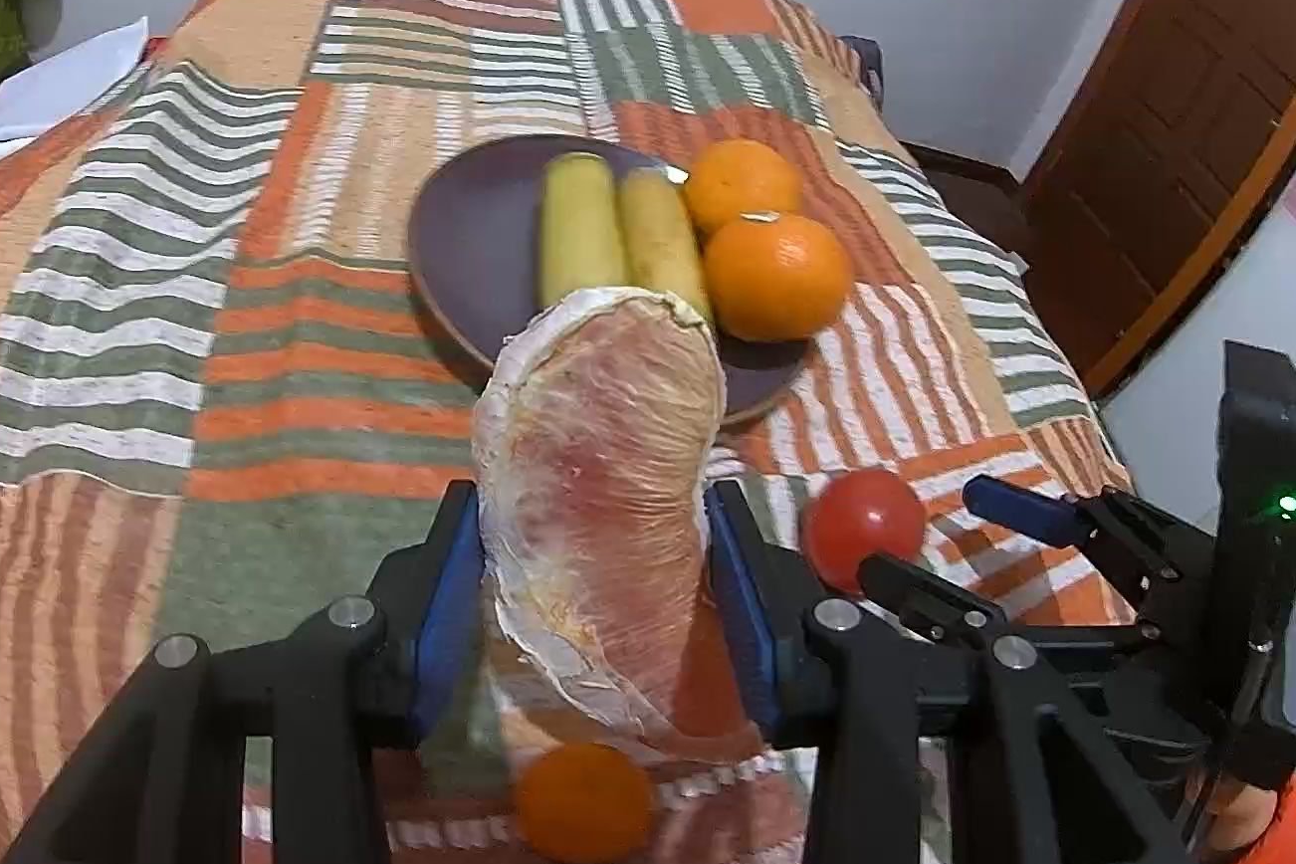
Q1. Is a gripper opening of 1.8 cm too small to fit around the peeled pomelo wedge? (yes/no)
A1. Yes.

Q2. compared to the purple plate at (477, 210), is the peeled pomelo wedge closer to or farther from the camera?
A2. Closer.

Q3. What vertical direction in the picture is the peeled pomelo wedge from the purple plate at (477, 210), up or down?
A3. Down.

